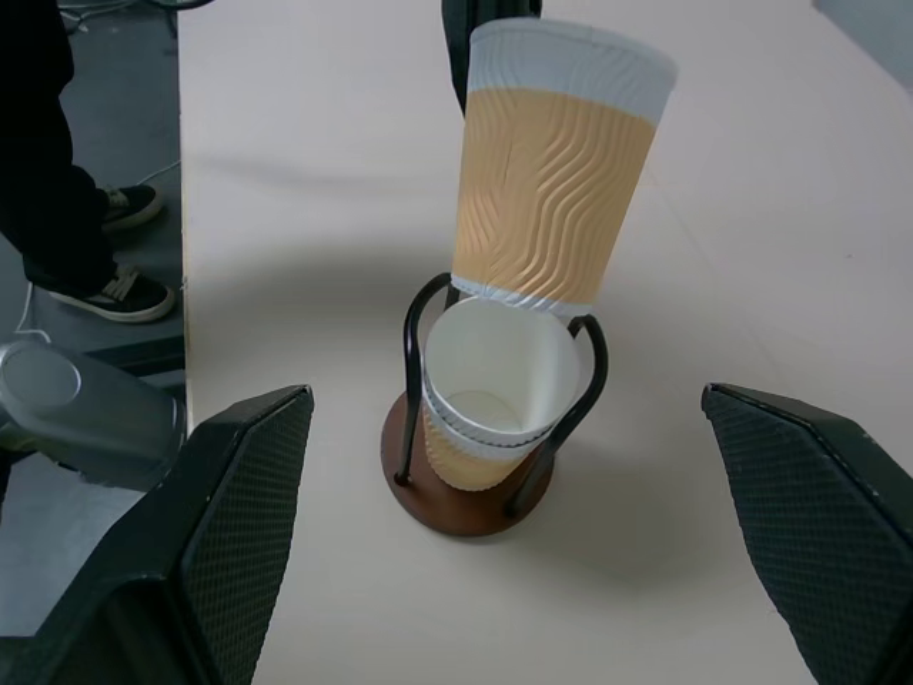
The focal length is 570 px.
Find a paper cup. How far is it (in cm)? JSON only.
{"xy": [565, 103], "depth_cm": 17.3}
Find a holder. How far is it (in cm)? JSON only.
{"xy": [448, 510], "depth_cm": 31.3}
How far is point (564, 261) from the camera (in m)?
0.197
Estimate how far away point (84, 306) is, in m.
1.222
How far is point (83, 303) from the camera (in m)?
1.209
